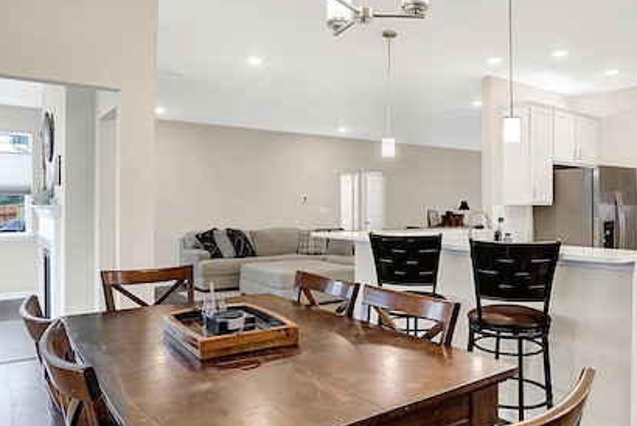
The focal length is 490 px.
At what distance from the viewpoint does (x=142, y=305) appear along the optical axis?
114 inches

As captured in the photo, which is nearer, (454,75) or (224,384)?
(224,384)

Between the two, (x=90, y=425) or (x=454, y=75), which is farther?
(x=454, y=75)

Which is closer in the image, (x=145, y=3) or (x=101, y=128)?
(x=145, y=3)

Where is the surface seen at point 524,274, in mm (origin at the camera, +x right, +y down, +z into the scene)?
(1029, 306, 2405)

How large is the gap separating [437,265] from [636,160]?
393cm

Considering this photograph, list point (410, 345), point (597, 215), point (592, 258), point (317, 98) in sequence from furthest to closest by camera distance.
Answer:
point (317, 98)
point (597, 215)
point (592, 258)
point (410, 345)

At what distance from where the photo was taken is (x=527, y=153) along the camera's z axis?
16.6 feet

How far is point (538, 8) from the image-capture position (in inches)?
133

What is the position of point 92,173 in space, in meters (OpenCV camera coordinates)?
(-2.07, -0.36, 4.66)

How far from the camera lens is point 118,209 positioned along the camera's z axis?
10.7 feet

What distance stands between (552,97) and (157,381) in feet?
19.1

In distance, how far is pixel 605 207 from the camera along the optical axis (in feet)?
16.3

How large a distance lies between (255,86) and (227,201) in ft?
10.2

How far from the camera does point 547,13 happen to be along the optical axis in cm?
346

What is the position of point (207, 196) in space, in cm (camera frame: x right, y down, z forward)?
(-183, -27, 833)

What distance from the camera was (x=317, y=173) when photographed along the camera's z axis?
9.54 metres

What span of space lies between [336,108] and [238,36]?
3033 mm

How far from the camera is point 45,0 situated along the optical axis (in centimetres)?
296

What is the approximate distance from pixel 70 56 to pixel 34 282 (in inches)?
214

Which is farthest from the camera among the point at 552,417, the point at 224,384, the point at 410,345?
the point at 410,345

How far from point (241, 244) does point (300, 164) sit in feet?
7.41

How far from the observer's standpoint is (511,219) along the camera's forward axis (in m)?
5.30
